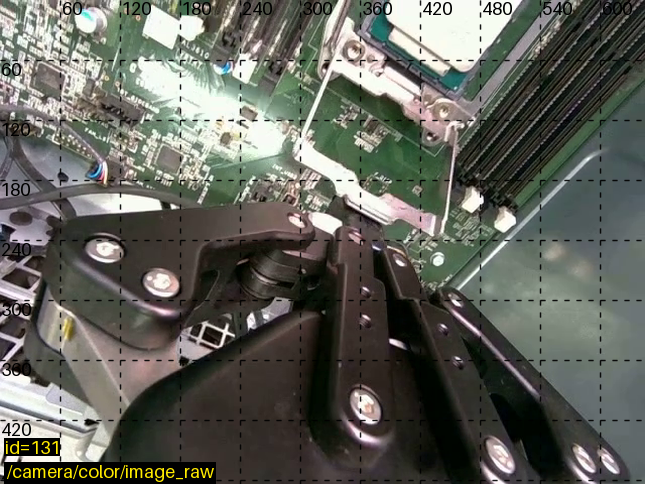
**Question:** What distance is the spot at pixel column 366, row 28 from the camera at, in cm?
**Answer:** 15.7 cm

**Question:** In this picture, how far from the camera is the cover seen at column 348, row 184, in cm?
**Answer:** 17.0 cm

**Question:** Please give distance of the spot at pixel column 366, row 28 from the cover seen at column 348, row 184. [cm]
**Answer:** 6.1 cm

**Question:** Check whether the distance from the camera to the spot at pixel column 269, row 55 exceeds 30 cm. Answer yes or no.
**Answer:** no

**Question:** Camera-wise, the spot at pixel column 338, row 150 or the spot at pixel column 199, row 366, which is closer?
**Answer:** the spot at pixel column 199, row 366

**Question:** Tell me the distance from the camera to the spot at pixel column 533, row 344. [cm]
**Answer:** 16.3 cm

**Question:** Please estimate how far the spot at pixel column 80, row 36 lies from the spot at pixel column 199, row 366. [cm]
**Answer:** 16.5 cm

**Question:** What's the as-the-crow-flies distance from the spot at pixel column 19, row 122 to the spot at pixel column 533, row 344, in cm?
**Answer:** 24.7 cm

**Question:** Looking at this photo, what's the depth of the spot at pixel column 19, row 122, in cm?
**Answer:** 18.2 cm

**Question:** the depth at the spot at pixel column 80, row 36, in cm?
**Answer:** 16.4 cm

